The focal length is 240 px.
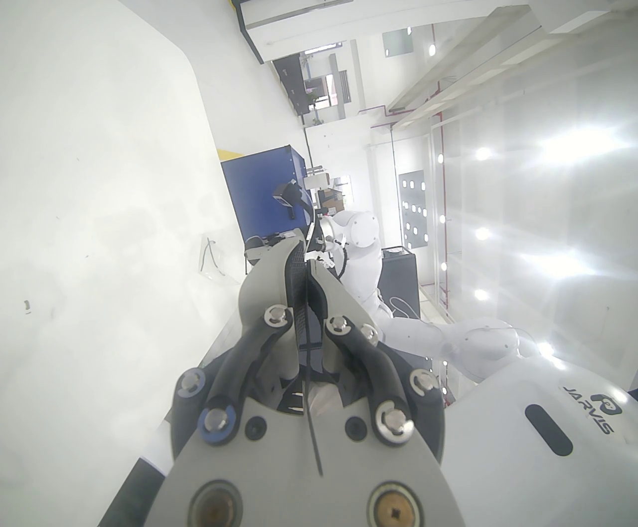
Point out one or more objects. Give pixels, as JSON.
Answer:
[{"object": "thin straight black zip tie", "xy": [308, 393]}]

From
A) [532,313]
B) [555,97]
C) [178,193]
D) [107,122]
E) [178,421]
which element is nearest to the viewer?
[178,421]

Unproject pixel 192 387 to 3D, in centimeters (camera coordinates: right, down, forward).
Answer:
(-3.7, 3.9, 7.3)

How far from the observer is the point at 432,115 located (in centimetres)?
572.2

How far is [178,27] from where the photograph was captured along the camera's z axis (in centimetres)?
182.7

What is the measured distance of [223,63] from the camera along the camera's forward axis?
2.63 m

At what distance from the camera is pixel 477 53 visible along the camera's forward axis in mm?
3998

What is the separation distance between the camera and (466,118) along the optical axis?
15.073 feet

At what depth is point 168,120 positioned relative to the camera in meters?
0.43

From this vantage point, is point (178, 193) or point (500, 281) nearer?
point (178, 193)

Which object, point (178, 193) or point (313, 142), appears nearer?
point (178, 193)

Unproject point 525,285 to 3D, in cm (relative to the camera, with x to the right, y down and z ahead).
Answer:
(368.0, 38.9, 389.0)

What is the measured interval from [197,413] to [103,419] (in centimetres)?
27.5

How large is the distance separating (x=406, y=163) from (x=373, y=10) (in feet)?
12.27

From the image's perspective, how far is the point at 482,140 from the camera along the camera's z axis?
14.135 feet

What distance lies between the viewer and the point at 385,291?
7.125 feet

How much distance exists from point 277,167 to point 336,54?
6.14m

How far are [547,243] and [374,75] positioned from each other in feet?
16.59
